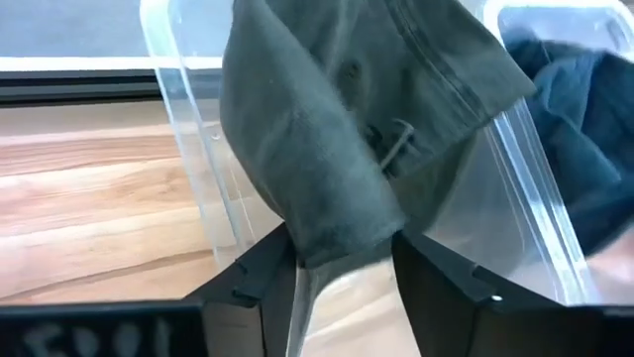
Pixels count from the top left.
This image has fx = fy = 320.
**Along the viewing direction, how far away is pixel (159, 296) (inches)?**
Approx. 10 inches

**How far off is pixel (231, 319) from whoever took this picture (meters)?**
Approx. 0.04 meters

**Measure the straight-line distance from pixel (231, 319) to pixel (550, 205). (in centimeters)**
Approx. 22 centimeters

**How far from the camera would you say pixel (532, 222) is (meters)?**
Approx. 0.20 meters

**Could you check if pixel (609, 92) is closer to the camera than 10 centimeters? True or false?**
False

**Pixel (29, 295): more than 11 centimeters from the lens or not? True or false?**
True

